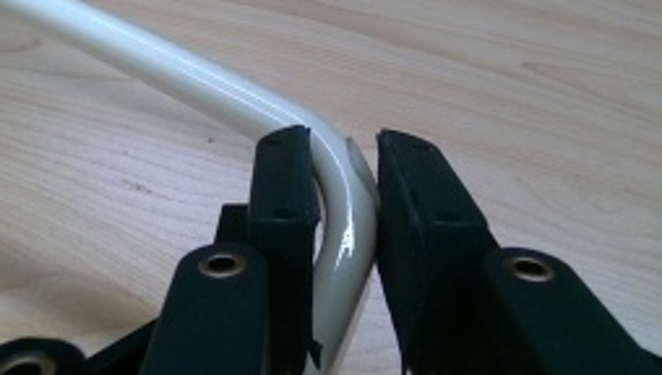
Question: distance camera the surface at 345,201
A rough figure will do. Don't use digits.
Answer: nine centimetres

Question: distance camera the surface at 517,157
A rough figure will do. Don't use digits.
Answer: twenty-four centimetres

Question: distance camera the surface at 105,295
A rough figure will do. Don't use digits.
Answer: twenty centimetres

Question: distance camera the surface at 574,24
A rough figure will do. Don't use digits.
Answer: twenty-eight centimetres

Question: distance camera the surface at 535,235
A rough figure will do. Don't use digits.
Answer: twenty-two centimetres

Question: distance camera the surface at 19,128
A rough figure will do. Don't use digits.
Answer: twenty-three centimetres

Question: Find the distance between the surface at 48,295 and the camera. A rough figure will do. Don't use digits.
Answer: twenty centimetres

